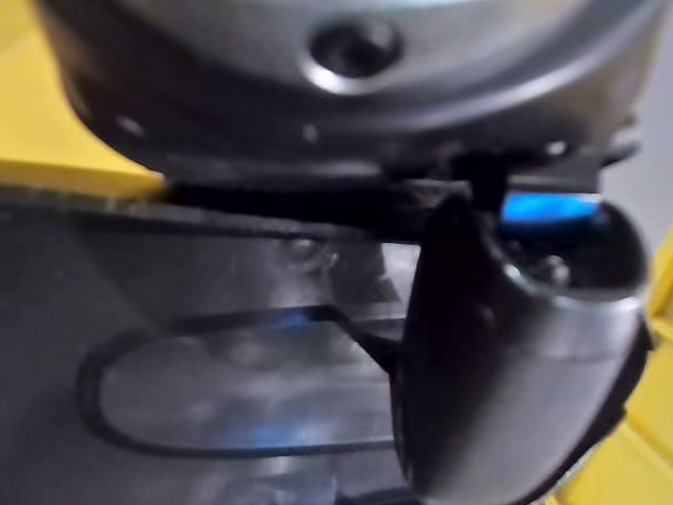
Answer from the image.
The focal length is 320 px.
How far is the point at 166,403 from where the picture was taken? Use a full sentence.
The range from the camera to the point at 166,403 is 4.3 in.
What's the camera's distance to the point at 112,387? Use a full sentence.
From the lens, the point at 112,387 is about 4.6 in away.
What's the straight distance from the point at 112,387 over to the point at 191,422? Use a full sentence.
The vector from the point at 112,387 to the point at 191,422 has a length of 1.2 in.
